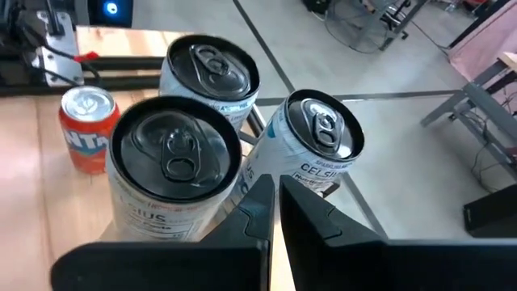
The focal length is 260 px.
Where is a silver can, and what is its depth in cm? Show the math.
Pixel: (173, 158)
Opposite edges: (106, 167), (238, 169)
Size in the image = √((238 - 106)² + (169 - 167)²) = 132 px
Real size ≈ 5.2 cm
Depth = focal length · real size / size in the image = 260 · 5.2 / 132 = 10.2 cm
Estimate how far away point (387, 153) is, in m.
2.00
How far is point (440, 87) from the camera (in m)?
3.14
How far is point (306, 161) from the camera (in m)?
0.14
